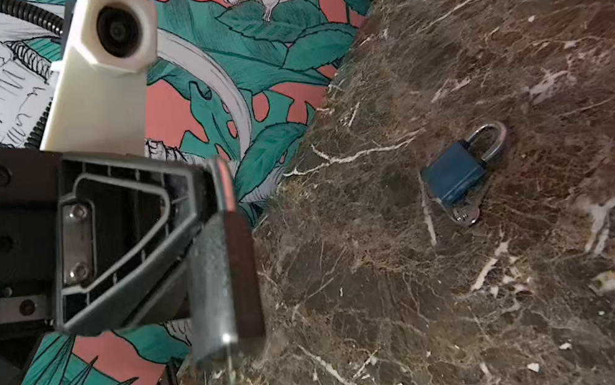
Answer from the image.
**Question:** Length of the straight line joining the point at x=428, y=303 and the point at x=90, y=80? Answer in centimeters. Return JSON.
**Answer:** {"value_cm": 28.2}

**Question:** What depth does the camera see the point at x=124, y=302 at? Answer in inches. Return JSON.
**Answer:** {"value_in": 5.3}

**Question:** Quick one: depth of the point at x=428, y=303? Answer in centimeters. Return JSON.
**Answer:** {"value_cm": 34.1}

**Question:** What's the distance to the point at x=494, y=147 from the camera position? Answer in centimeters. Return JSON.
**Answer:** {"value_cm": 35.4}

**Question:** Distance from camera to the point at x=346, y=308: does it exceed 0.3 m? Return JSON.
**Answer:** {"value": true}

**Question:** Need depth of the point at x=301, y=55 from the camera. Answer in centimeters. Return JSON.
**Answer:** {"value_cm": 75.7}

